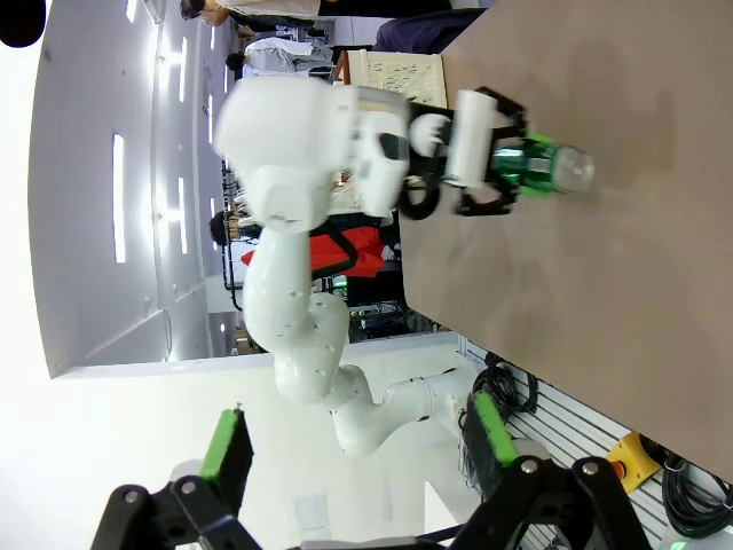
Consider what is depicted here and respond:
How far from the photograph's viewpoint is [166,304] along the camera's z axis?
4.31 meters

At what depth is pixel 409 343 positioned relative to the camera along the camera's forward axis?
88.41 inches

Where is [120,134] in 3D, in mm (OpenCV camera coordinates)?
(-2148, -1296, 2990)

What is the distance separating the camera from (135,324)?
10.960ft

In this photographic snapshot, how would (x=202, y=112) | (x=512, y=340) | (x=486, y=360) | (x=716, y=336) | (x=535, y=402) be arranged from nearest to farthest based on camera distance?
(x=716, y=336), (x=512, y=340), (x=535, y=402), (x=486, y=360), (x=202, y=112)

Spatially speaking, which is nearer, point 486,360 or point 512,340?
point 512,340

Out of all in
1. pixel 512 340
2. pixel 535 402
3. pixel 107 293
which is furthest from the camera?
pixel 107 293

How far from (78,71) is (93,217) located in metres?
1.08

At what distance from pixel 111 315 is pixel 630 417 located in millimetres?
3381

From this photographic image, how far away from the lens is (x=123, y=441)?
6.008 ft

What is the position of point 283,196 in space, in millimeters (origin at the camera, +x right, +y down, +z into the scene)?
(-79, -81, 377)

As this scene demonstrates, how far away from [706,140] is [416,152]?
27.1cm

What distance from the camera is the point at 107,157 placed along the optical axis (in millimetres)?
2736

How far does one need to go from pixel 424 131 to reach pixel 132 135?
154.17 inches

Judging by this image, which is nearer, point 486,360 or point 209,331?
point 486,360

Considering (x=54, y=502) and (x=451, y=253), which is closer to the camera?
(x=451, y=253)

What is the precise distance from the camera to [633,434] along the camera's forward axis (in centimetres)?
48.5

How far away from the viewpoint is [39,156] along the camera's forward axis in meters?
1.71

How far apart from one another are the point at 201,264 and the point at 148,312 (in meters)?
2.22

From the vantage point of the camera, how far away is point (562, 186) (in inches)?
14.66

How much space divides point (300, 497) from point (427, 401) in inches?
55.74

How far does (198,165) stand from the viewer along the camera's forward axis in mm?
5580

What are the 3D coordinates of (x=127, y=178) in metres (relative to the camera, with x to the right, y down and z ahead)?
(-2.167, -0.951, 3.219)
